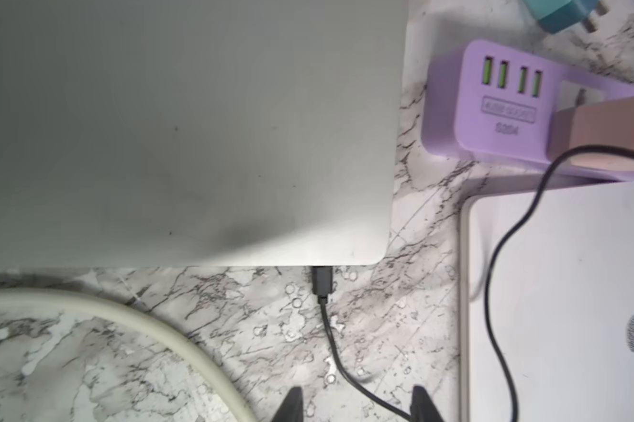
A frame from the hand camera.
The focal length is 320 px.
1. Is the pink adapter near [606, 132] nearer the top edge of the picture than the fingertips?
yep
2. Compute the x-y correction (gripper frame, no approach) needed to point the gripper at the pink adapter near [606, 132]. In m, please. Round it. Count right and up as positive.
0.11, 0.06
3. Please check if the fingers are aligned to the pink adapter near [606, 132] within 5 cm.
nope
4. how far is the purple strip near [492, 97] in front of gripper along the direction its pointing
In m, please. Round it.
0.10
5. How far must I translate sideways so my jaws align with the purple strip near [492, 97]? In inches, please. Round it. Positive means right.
3
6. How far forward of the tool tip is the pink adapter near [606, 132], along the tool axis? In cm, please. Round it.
8
